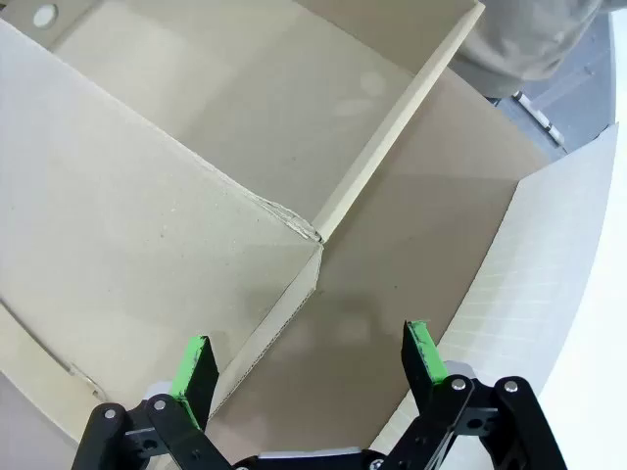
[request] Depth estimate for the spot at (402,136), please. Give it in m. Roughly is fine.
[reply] approximately 0.27 meters
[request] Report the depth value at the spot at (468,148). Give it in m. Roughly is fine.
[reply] approximately 0.27 meters
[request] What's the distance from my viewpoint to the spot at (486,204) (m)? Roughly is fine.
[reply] approximately 0.26 meters
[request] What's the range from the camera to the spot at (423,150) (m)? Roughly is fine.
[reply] approximately 0.27 meters
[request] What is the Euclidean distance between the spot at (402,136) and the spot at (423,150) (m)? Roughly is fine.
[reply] approximately 0.02 meters
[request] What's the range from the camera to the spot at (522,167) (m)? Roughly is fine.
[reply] approximately 0.27 meters
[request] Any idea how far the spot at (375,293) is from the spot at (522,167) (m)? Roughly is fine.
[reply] approximately 0.17 meters
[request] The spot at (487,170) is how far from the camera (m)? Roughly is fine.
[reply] approximately 0.27 meters
